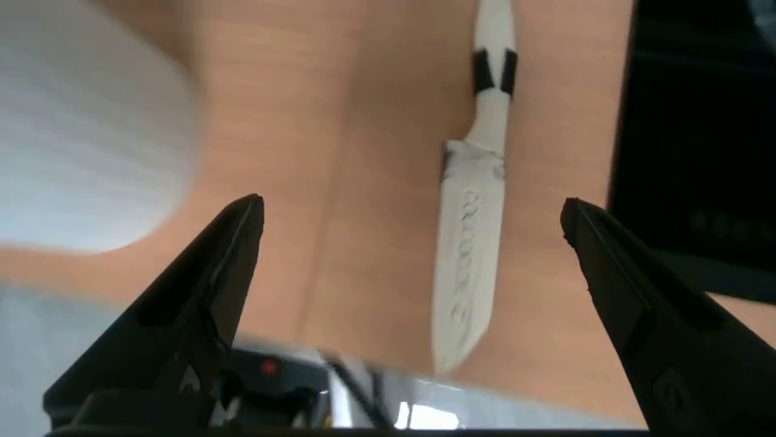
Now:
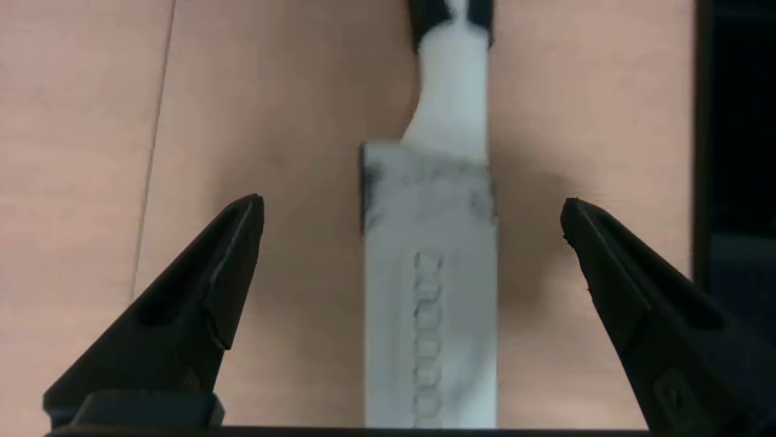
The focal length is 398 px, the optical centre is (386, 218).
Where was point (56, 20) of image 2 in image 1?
[300, 69]
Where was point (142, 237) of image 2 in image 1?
[335, 175]
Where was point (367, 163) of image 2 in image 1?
[448, 148]
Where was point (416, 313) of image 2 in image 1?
[463, 219]
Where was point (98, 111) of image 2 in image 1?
[317, 114]
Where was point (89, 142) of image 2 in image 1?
[312, 129]
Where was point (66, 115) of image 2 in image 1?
[302, 115]
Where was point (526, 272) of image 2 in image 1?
[519, 210]
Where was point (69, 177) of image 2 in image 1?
[303, 144]
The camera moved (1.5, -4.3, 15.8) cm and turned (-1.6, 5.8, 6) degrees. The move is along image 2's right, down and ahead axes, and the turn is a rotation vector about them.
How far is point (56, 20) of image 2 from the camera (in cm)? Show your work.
Same point in image 1: (300, 69)
Lens distortion: small
With the camera's turn undone = (300, 69) rotated by (1.6, -5.8, -6) degrees = (239, 64)
Shift in x = 239 - 56 = 183 px
Pixels from centre = 239 - 386 = -147 px
Depth = (focal length × move right - pixels from centre × move ahead) / shift = (398 × 1.5 - (-147) × 15.8) / 183 = (597 - (-2322.6)) / 183 = 2919.6 / 183 = 16.0 cm
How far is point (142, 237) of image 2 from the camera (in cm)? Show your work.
Same point in image 1: (335, 175)
Lens distortion: small
With the camera's turn undone = (335, 175) rotated by (1.6, -5.8, -6) degrees = (288, 171)
Shift in x = 288 - 142 = 146 px
Pixels from centre = 288 - 386 = -98 px
Depth = (focal length × move right - pixels from centre × move ahead) / shift = (398 × 1.5 - (-98) × 15.8) / 146 = (597 - (-1548.4)) / 146 = 2145.4 / 146 = 14.7 cm
